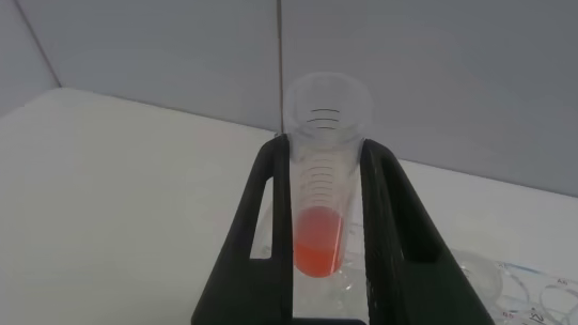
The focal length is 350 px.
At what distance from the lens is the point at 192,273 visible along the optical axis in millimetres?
317

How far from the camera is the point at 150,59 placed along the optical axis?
484 millimetres

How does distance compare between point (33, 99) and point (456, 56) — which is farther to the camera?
point (33, 99)

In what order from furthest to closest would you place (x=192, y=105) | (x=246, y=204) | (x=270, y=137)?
(x=192, y=105) > (x=270, y=137) > (x=246, y=204)

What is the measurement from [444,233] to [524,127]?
140mm

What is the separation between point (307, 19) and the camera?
370 millimetres

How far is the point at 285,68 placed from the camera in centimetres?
41.6

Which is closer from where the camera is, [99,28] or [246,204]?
[246,204]

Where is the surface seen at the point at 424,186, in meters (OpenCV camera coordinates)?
(0.155, 0.028, 0.393)

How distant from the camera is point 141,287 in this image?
12.11 inches

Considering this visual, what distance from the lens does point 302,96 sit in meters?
0.132

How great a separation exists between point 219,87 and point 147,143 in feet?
0.401

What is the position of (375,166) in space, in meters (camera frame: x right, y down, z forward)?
(0.027, 0.001, 0.108)

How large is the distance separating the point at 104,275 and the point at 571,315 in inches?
15.89

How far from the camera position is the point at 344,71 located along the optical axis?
390 millimetres

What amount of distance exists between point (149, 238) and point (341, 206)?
272 millimetres

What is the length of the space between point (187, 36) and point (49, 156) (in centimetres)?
23.5

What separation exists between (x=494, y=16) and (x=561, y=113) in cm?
12.2

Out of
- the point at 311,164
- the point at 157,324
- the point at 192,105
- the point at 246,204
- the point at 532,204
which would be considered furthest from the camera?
the point at 192,105

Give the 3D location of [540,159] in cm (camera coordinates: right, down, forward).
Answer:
(27.4, -0.3, 36.9)

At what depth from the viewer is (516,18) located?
0.981ft

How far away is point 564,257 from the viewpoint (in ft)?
1.045

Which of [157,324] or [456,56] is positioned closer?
[157,324]
